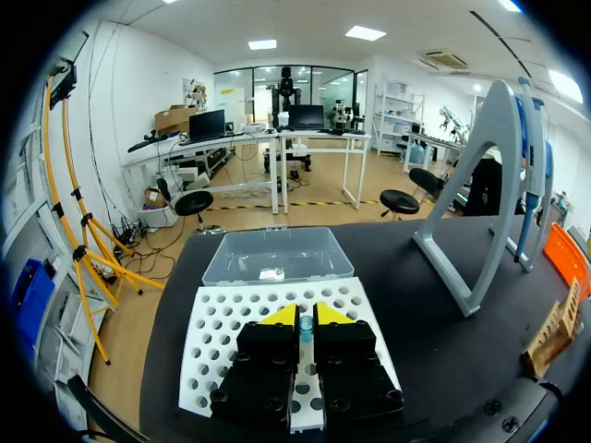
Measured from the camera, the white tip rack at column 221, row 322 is 11 cm away.
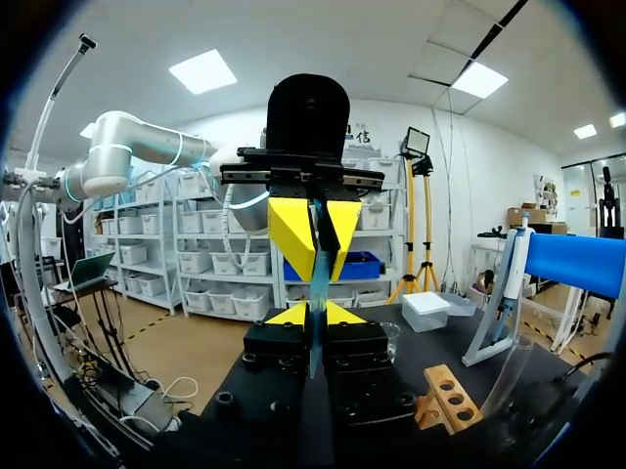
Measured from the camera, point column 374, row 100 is 224 cm away.
